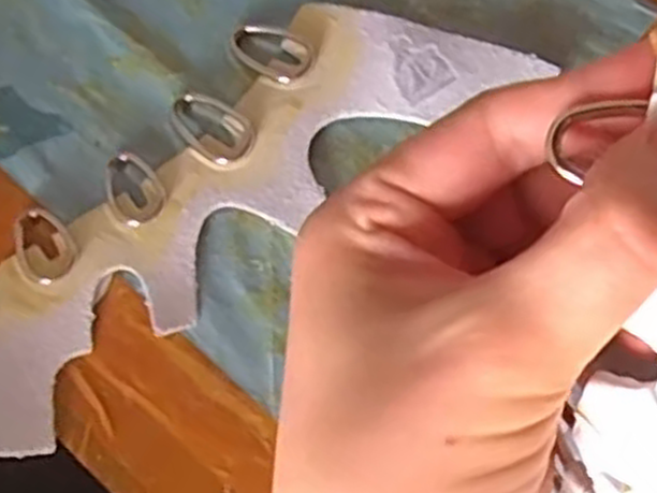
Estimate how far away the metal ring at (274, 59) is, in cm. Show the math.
Endpoints: (235, 31), (306, 72)
Physical size ≈ 3.0 cm
Size in the image = √((306 - 235)² + (72 - 31)²) = 82 px
Focal length ≈ 860 px
Depth = focal length × physical size / size in the image = 860 × 3.0 / 82 = 31.5 cm
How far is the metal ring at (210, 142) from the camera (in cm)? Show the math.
Endpoints: (174, 102), (247, 153)
Physical size ≈ 3.1 cm
Size in the image = √((247 - 174)² + (153 - 102)²) = 89 px
Depth = focal length × physical size / size in the image = 860 × 3.1 / 89 = 30.0 cm
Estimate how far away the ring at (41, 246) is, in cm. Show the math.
Endpoints: (44, 208), (44, 284)
Physical size ≈ 2.6 cm
Size in the image = 284 - 208 = 76 px
Depth = focal length × physical size / size in the image = 860 × 2.6 / 76 = 29.4 cm
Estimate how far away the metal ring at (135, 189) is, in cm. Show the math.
Endpoints: (132, 152), (132, 226)
Physical size ≈ 2.5 cm
Size in the image = 226 - 152 = 74 px
Depth = focal length × physical size / size in the image = 860 × 2.5 / 74 = 29.1 cm
